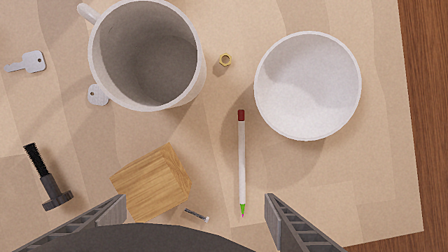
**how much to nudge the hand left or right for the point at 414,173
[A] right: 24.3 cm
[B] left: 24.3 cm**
A

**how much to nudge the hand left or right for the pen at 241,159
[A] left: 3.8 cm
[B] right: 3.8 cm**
B

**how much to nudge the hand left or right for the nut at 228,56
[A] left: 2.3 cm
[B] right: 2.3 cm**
B

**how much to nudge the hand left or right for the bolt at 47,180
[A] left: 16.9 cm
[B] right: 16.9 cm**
A

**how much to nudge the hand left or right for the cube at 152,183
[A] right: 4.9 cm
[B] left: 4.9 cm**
B

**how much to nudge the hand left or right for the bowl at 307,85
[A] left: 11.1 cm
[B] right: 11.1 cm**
B

